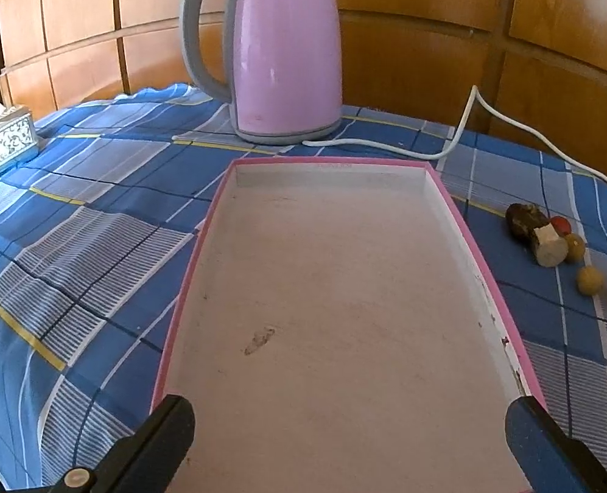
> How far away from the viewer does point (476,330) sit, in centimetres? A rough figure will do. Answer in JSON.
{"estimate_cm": 21}
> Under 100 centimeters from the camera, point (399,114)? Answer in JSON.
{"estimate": true}
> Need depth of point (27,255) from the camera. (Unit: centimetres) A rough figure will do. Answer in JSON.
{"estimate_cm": 30}
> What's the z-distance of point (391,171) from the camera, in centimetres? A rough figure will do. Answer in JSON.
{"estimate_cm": 34}
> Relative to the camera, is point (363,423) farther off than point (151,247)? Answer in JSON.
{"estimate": false}
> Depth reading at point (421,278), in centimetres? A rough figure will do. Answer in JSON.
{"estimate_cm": 25}
